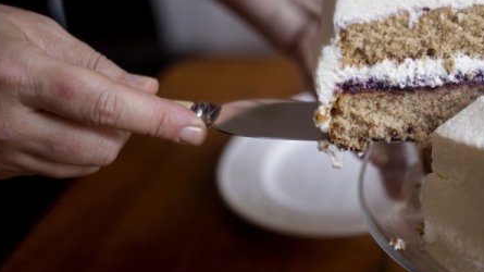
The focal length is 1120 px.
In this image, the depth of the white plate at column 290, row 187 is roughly 0.885 m.
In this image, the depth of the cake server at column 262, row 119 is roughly 0.672 m.
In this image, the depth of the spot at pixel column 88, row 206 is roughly 0.872 m.
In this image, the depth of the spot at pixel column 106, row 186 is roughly 0.898 m.
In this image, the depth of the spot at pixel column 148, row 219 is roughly 0.849 m.
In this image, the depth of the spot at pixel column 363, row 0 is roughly 0.628 m.
